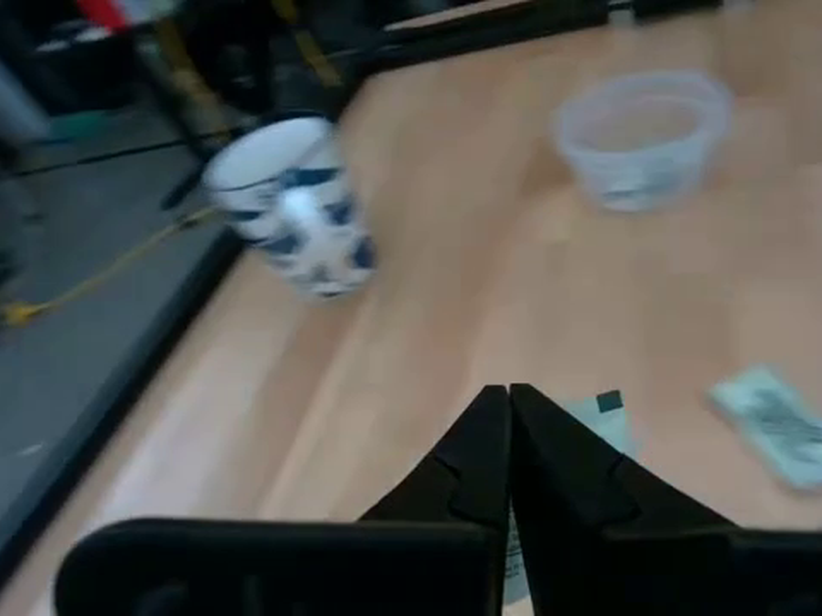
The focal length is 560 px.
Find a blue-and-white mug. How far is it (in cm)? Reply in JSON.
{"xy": [274, 180], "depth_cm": 32.8}
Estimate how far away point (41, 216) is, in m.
3.341
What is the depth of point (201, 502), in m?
0.310
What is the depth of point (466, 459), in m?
0.072
